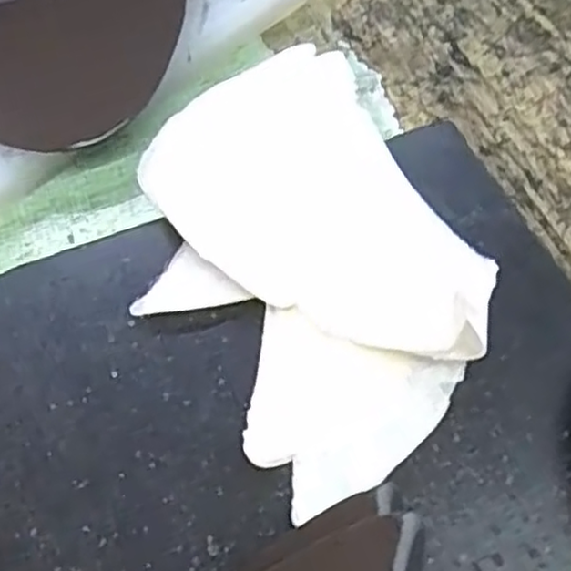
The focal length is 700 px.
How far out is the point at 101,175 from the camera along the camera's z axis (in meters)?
0.40

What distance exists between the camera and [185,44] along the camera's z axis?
40.4cm

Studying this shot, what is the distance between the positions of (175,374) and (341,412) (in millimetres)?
73

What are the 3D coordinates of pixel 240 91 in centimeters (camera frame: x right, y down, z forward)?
(-2.4, -10.4, 37.7)

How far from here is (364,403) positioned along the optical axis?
0.930 ft

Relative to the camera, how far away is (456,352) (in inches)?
10.87

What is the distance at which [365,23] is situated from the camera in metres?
0.44

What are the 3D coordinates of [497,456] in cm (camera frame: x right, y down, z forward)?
(8.2, 6.6, 27.0)

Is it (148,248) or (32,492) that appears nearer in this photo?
(32,492)

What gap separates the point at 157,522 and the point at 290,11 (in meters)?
0.32

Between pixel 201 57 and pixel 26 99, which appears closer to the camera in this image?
pixel 201 57

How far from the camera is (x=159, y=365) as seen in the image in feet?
0.99

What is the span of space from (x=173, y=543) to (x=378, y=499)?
0.08 metres

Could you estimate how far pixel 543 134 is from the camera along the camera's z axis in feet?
1.27

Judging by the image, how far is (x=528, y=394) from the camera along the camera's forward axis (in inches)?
11.12

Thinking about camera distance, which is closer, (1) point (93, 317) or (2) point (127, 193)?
(1) point (93, 317)

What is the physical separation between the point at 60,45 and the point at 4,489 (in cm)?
28.7

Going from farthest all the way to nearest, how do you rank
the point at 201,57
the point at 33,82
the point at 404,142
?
the point at 33,82, the point at 201,57, the point at 404,142

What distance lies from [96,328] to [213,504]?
0.312 feet

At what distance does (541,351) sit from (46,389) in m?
0.21

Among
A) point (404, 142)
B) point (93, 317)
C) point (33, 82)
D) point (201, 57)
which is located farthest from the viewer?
point (33, 82)

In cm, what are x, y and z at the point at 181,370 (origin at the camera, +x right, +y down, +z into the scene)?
(-4.4, 3.6, 30.0)

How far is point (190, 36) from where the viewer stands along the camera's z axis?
0.41 meters
